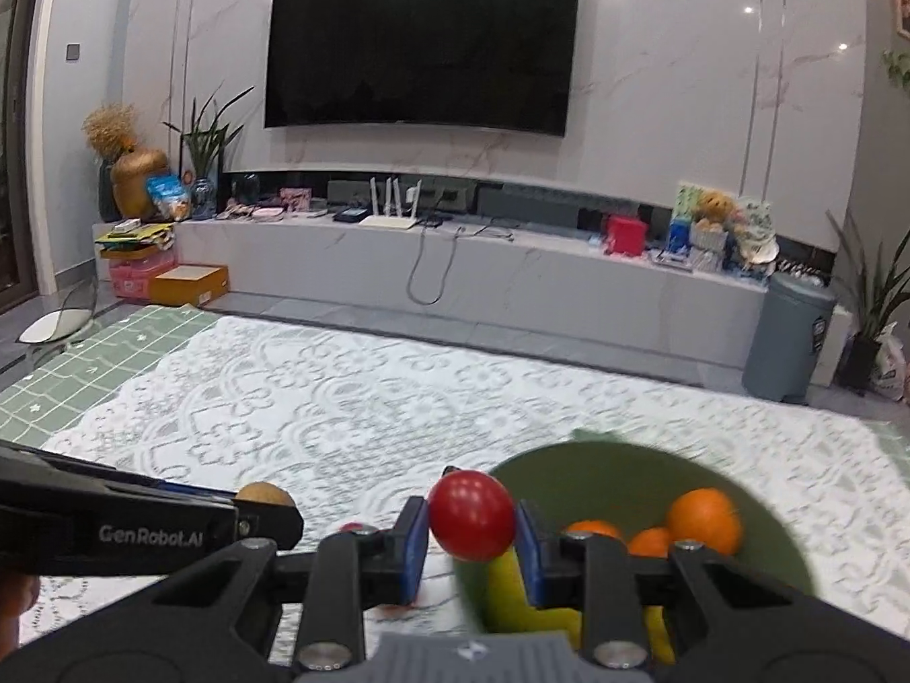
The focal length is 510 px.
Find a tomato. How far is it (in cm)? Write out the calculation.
Position in the image: (471, 510)
Edges: (471, 470), (471, 560)
Size in pixels = 560 - 470 = 90 px
True size ≈ 2.6 cm
Depth = focal length * true size / size in pixels = 510 * 2.6 / 90 = 14.7 cm
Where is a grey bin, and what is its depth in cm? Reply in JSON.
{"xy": [796, 313], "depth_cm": 134.5}
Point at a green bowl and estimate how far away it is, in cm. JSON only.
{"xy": [628, 486], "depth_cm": 31.3}
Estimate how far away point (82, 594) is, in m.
0.24
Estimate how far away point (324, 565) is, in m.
0.08
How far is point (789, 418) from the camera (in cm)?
53.2
